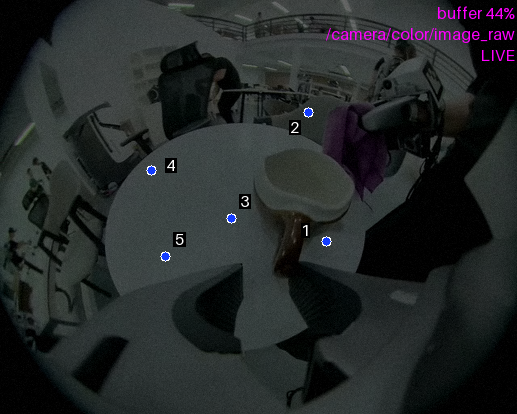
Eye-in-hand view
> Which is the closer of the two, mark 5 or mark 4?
Mark 5
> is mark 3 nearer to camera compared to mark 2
Yes
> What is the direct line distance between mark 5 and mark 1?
Around 26.8 centimetres
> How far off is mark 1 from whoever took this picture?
Around 18.8 centimetres
